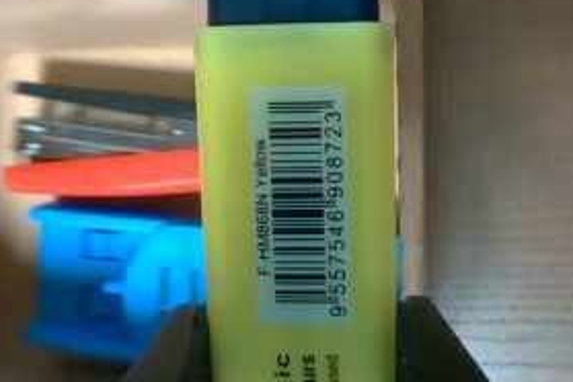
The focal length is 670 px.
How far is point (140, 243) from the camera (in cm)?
25.4
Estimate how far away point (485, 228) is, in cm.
24.6
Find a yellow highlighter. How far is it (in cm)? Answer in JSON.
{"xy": [294, 46], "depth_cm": 7.3}
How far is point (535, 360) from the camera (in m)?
0.242
